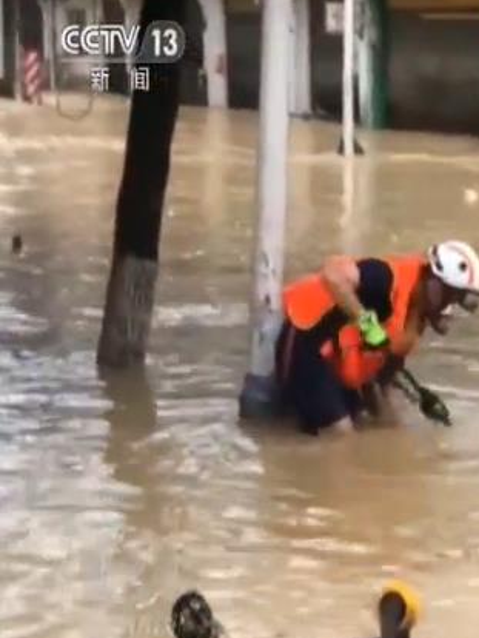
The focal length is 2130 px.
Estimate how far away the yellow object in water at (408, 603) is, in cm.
438.3
